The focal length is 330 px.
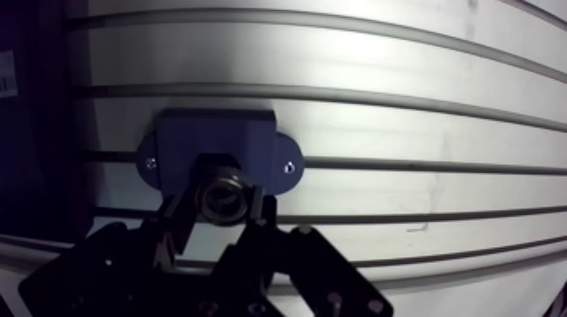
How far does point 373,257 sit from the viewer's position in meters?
0.277

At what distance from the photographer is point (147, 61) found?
0.192 m

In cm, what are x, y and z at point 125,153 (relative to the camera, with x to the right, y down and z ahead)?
(-11.6, -1.0, 22.3)

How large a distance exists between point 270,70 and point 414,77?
0.335ft

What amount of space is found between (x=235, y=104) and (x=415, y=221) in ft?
0.598

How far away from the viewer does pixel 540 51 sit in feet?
0.664

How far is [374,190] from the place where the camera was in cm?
24.7

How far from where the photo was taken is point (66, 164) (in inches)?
7.59

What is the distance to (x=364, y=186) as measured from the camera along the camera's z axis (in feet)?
0.802

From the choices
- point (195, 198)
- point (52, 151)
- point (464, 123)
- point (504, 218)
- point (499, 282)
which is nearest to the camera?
point (195, 198)

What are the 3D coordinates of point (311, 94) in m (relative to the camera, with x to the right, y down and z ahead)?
(0.021, -0.050, 0.216)

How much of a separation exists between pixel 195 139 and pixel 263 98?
5.3cm

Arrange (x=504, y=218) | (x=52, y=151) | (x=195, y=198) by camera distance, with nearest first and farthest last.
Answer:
(x=195, y=198)
(x=52, y=151)
(x=504, y=218)

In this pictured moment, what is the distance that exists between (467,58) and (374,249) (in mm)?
180

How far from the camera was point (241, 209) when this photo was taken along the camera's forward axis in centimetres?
17.8

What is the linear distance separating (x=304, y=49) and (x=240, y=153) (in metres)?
0.078

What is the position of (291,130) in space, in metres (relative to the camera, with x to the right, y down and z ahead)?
(0.008, -0.025, 0.221)

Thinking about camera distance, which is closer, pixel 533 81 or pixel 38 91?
pixel 38 91

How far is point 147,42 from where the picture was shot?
187 millimetres

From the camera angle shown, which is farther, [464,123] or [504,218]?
[504,218]

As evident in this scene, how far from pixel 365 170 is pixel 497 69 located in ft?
0.462

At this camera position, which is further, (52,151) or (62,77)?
(52,151)

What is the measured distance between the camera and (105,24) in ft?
0.597
